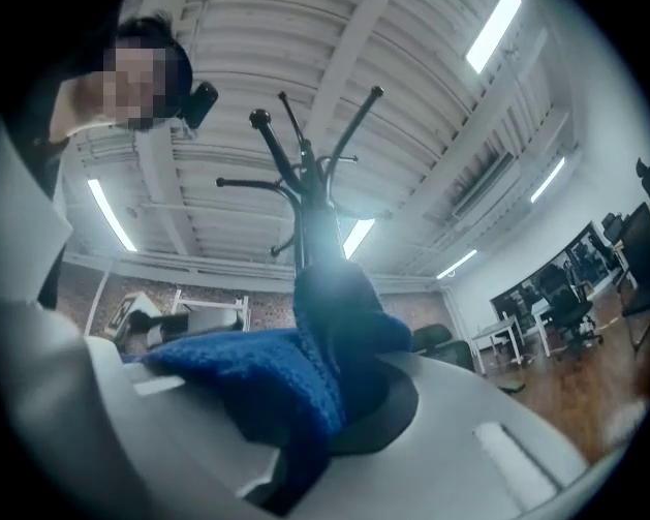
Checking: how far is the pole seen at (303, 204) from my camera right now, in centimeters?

20.0 centimeters

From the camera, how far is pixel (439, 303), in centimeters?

420.6 centimeters

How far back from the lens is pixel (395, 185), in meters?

1.949 meters

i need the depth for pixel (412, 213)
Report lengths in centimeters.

213.1 centimeters

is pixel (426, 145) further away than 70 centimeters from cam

Yes

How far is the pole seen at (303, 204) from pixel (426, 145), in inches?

88.1 inches

